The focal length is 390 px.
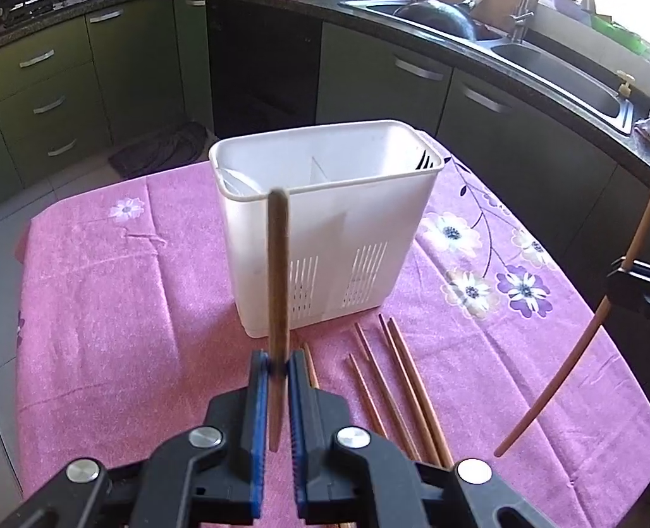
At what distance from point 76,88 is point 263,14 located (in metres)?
0.87

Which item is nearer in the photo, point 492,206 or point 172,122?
point 492,206

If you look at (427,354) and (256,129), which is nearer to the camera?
(427,354)

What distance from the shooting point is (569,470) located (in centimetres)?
26.2

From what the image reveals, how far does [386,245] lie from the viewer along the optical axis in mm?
280

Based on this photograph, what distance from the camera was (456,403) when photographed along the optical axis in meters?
0.30

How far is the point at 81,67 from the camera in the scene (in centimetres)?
121.6

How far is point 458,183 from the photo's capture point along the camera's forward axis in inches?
20.06

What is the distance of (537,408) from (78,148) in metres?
1.85

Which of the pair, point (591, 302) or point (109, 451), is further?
point (591, 302)

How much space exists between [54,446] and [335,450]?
0.28 metres

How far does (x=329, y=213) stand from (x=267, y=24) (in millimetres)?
1120

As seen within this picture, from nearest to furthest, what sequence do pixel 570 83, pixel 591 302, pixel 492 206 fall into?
pixel 492 206 → pixel 591 302 → pixel 570 83

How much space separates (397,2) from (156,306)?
1.20 m

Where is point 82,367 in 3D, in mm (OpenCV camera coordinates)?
(-206, 90, 278)

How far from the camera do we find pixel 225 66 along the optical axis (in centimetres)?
134.3

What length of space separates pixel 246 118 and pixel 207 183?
1.11 m

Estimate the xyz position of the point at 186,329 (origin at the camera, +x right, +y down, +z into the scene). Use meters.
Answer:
(-0.119, 0.057, 0.318)

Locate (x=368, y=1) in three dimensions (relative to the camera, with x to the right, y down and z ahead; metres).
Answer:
(0.160, -0.796, 0.989)

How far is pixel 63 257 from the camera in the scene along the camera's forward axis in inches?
13.92

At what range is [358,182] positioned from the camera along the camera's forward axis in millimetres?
219

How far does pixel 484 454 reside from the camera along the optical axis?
0.894 feet

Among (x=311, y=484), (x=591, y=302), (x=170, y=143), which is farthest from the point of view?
(x=170, y=143)
